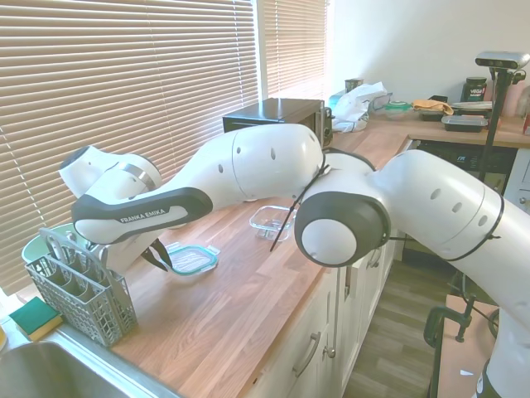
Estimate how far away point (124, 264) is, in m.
0.715
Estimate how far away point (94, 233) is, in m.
0.526
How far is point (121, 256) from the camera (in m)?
0.705
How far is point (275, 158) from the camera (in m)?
0.430
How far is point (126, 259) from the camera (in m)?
0.715
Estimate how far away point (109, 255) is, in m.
0.685
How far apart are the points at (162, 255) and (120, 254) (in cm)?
11.3
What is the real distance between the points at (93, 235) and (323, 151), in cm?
39.6
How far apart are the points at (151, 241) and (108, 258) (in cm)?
10.5
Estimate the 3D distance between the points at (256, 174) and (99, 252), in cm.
42.3
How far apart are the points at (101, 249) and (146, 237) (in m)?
0.100
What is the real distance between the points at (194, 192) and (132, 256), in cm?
35.0
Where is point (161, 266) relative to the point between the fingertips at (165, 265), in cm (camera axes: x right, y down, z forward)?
-0.3, -0.3, -2.3
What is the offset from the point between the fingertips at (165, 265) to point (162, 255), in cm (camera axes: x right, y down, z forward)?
0.2, -3.0, -2.6
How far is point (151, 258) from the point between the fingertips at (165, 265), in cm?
6.0
